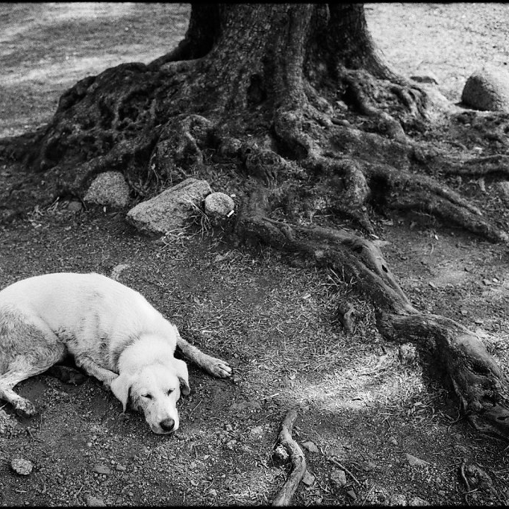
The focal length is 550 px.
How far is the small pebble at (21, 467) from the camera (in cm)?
414.1
